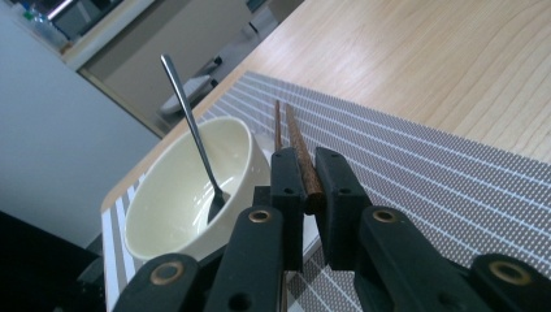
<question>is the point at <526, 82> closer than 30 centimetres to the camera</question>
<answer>Yes</answer>
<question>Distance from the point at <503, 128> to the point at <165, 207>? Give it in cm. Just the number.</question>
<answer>25.7</answer>
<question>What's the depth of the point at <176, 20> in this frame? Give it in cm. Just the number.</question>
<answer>131.0</answer>
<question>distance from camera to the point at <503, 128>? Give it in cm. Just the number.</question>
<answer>17.8</answer>
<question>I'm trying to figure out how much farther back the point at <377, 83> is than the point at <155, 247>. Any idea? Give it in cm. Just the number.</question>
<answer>5.5</answer>
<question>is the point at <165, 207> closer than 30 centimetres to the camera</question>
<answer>Yes</answer>
